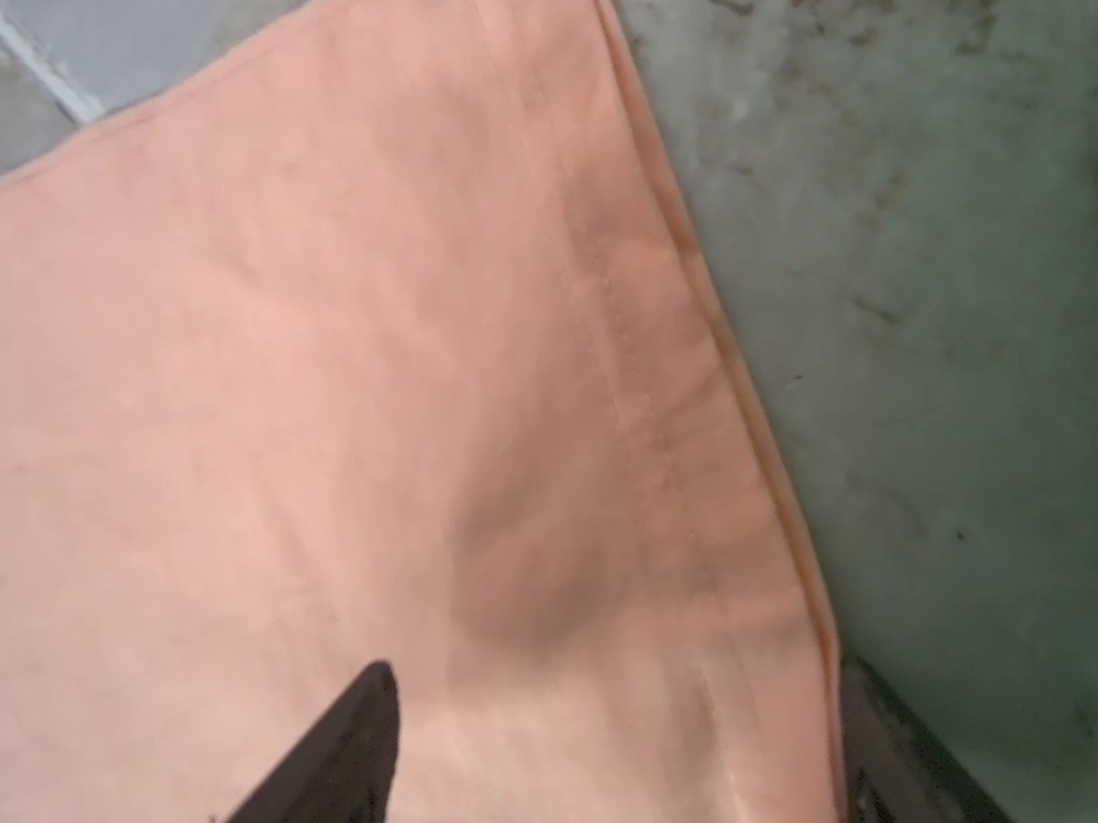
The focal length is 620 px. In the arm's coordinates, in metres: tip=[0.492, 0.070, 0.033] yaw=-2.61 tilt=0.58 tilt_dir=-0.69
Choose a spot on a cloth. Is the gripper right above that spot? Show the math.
Cloth: at (320, 367)
Going straight down, the gripper lands at: (622, 663)
Gap right in the picture ≈ -0.058 m
Gap up in the picture ≈ 0.048 m
Picture right, in the arm's axes = (cos(yaw), sin(yaw)) = (cos(-2.61), sin(-2.61)) = (-0.862, -0.507)
Picture up, in the arm's axes = (-sin(yaw), cos(yaw)) = (0.507, -0.862)
Move = gap right × picture right + gap up × picture up = -0.058 × (-0.862, -0.507) + 0.048 × (0.507, -0.862) = (0.074, -0.012) m
Target = tip + move = (0.492, 0.070) + (0.074, -0.012) = (0.566, 0.058) m
Distance to move = √(0.074² + (-0.012)²) = 0.075 m
Lined up (within 0.02 m)? 0.075 ≥ 0.02, so no
